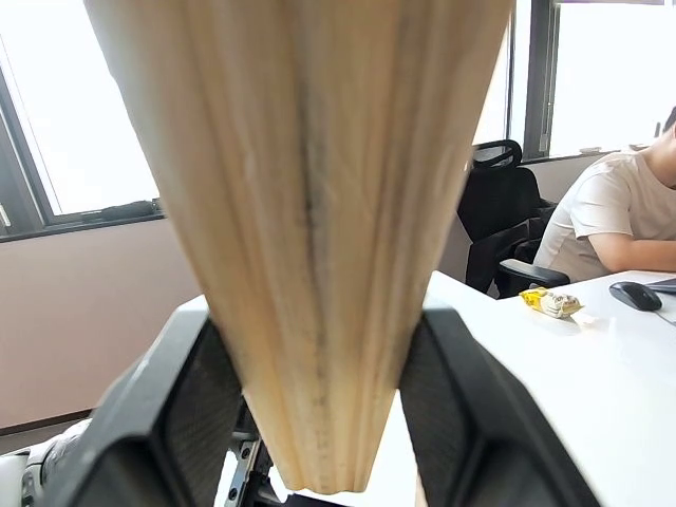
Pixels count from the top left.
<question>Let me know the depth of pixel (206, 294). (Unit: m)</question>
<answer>0.067 m</answer>
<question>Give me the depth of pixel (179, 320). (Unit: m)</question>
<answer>0.074 m</answer>
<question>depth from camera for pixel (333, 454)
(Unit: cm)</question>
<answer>10.6 cm</answer>
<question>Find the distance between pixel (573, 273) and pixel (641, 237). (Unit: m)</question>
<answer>0.197 m</answer>
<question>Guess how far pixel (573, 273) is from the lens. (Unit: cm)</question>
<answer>105.2 cm</answer>
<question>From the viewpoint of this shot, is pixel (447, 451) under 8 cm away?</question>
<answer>yes</answer>
